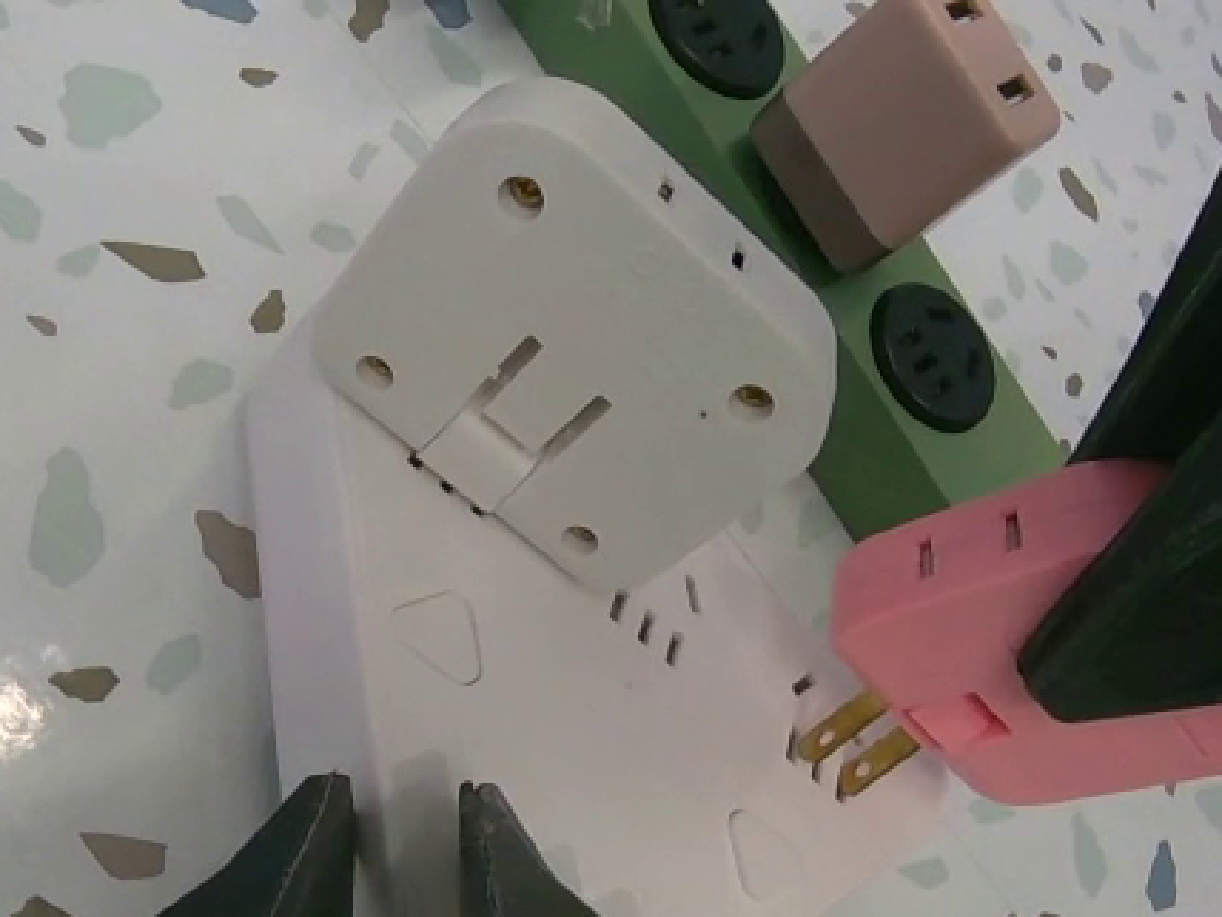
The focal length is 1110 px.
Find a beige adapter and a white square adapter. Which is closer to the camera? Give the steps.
Beige adapter: pixel (918, 112), depth ≈ 20.9 cm
White square adapter: pixel (562, 354), depth ≈ 14.7 cm
Compare the depths: 14.7 < 20.9
Closer: white square adapter
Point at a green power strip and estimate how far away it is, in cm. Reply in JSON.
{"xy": [875, 354], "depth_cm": 24.4}
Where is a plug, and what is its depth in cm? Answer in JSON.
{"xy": [1018, 639], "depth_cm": 16.1}
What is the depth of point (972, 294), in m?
0.317
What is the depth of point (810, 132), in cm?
22.5
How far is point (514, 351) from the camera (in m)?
0.152
